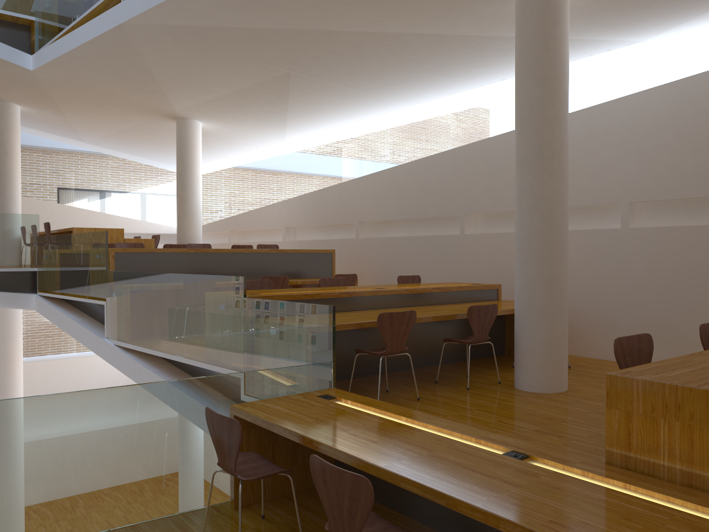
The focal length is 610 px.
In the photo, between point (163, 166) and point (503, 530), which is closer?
point (503, 530)

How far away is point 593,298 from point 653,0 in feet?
9.67

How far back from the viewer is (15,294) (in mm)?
8673

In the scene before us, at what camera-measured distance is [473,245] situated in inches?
310

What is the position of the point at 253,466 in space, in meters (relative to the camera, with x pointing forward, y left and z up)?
(3.23, 0.53, -1.05)

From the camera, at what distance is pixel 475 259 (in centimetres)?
785

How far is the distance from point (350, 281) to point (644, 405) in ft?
19.6

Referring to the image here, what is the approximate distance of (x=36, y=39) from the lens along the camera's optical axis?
874 cm

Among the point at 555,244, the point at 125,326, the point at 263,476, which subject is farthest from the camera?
the point at 125,326

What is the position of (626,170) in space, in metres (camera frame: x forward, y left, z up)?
(6.27, -2.78, 0.98)

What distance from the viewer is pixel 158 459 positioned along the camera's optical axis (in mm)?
3443

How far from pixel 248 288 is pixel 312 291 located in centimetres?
91

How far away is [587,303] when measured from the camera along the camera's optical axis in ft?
21.8

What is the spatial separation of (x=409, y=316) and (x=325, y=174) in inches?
251

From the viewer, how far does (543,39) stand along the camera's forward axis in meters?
4.88

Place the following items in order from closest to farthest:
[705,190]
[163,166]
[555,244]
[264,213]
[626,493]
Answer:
[626,493]
[555,244]
[705,190]
[264,213]
[163,166]

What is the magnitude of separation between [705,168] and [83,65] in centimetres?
749

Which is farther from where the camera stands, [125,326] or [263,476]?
[125,326]

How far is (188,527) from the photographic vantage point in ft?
11.0

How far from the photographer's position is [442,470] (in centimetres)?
249

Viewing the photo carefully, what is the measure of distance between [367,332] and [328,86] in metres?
3.89

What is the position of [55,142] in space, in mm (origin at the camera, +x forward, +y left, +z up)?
(13274, 6474, 2672)
